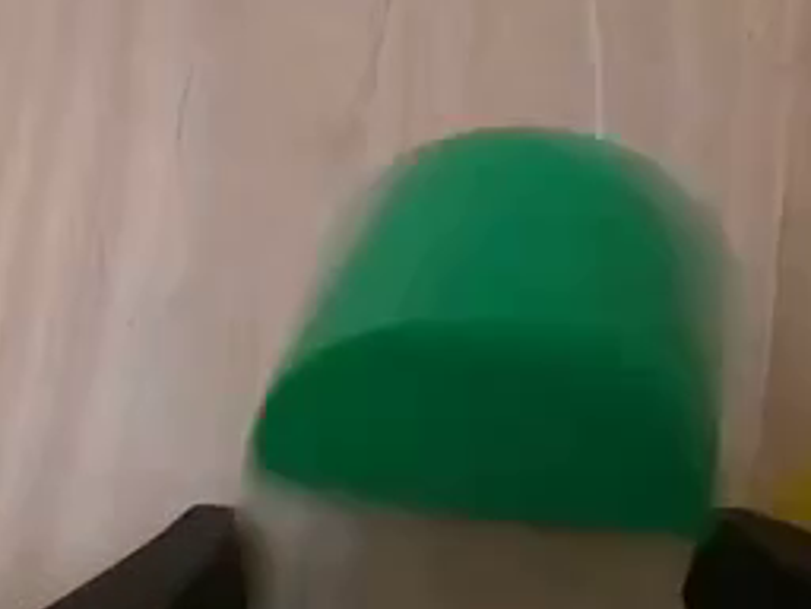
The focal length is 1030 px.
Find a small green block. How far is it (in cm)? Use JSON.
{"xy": [502, 337], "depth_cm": 8.5}
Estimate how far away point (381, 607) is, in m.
0.103
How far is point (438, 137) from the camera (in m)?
0.109
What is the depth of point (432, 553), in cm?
10.4
